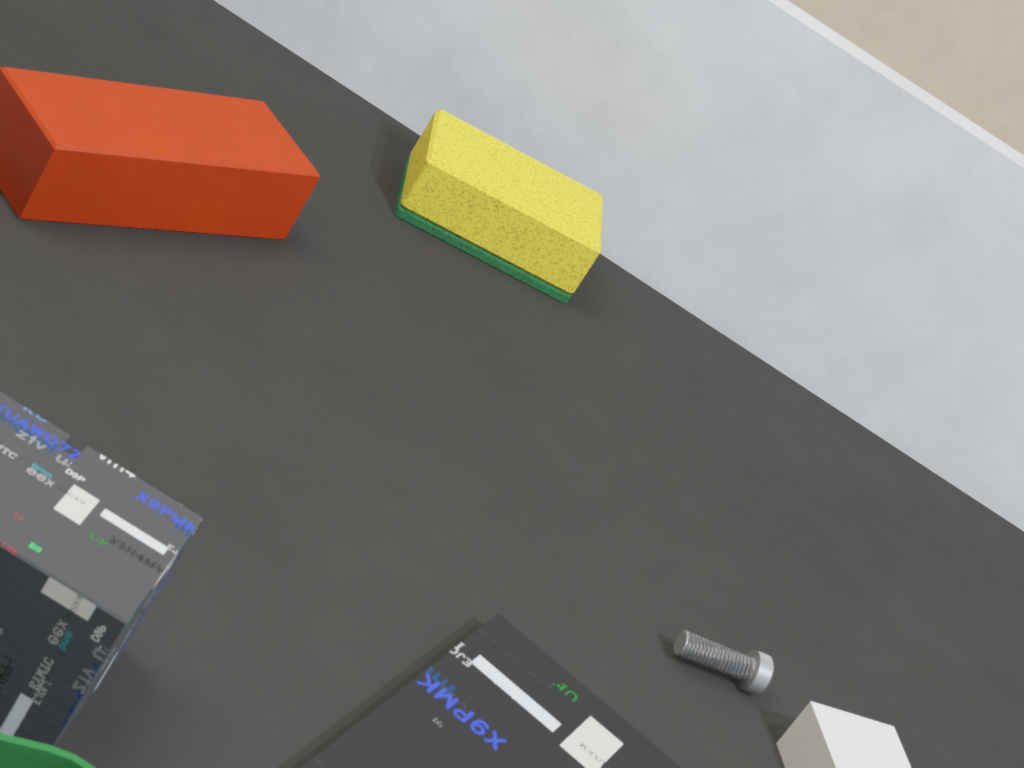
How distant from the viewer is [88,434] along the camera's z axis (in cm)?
93.3

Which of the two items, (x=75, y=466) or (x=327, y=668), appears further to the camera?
(x=327, y=668)

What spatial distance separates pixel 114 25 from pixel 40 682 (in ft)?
1.801

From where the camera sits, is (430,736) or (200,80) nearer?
(430,736)

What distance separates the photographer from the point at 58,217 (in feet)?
3.419

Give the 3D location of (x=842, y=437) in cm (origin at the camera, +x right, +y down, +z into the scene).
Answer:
(18.4, 3.0, 129.3)

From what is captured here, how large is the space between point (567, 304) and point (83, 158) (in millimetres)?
316

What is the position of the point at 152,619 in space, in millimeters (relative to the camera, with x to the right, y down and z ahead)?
(-134, 87, 863)

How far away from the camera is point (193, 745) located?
821mm

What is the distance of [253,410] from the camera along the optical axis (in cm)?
100.8

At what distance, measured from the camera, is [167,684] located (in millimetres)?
839

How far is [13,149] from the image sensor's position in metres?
1.033

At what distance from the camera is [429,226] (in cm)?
122.3

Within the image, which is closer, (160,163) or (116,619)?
(116,619)

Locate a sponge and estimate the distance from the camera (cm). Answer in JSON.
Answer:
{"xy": [501, 206], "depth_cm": 121.5}

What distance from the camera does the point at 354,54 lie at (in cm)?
133.7

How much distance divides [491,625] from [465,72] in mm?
465

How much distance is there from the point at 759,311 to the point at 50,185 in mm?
468
